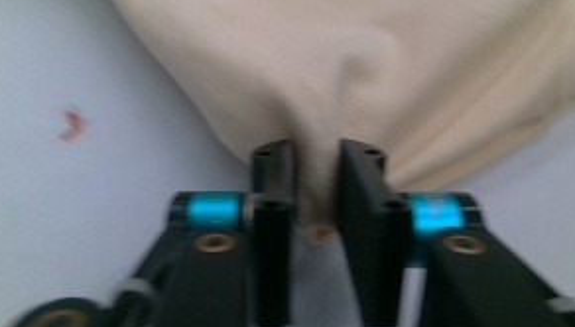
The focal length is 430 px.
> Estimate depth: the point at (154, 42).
Approximately 0.124 metres
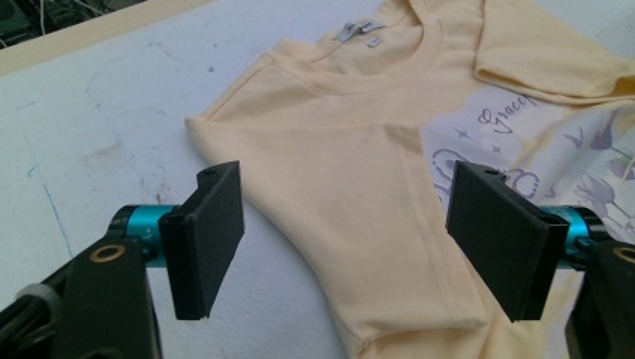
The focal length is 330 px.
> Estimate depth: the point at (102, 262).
Approximately 0.065 metres
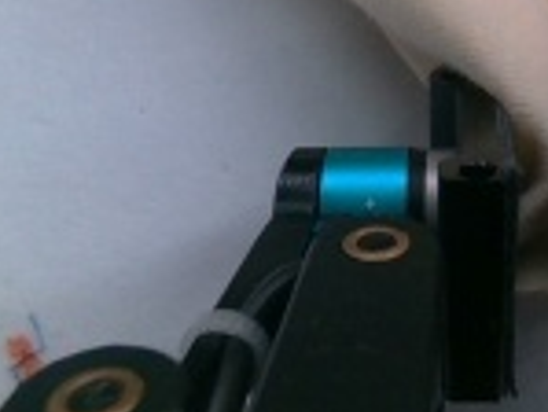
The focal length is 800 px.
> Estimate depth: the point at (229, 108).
Approximately 0.119 metres
